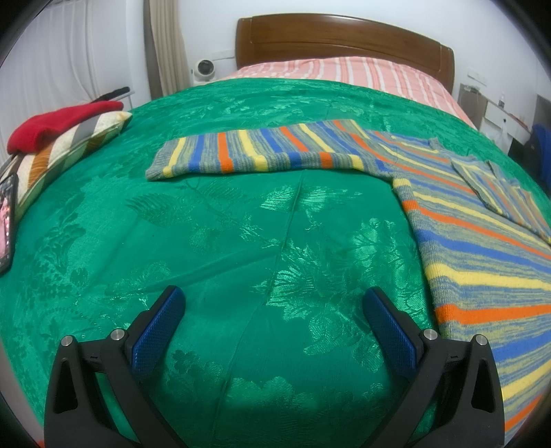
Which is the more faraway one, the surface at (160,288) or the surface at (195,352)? the surface at (160,288)
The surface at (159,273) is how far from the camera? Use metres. 0.107 m
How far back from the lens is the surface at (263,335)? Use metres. 0.085 m
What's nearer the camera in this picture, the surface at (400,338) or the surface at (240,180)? the surface at (400,338)
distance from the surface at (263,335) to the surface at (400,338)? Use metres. 0.058 m
